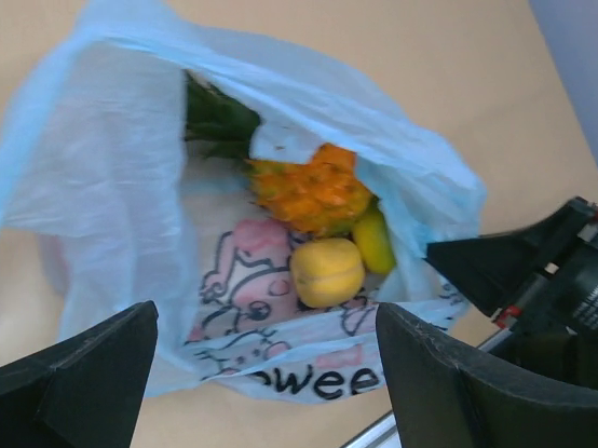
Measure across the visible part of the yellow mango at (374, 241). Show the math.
Physical size ≈ 2.6 cm
Edge pixels: (359, 248), (387, 236)
Apparent size = √((387 − 359)² + (248 − 236)²) = 30 px
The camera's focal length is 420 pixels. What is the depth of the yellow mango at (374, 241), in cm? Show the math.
Distance from the camera = focal length × physical size / apparent size = 420 × 2.6 / 30 = 36.4 cm
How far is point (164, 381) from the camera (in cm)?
26.5
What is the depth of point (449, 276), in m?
0.34
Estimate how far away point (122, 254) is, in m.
0.23
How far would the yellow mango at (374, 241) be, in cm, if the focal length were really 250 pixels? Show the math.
Distance from the camera = focal length × physical size / apparent size = 250 × 2.6 / 30 = 21.7 cm
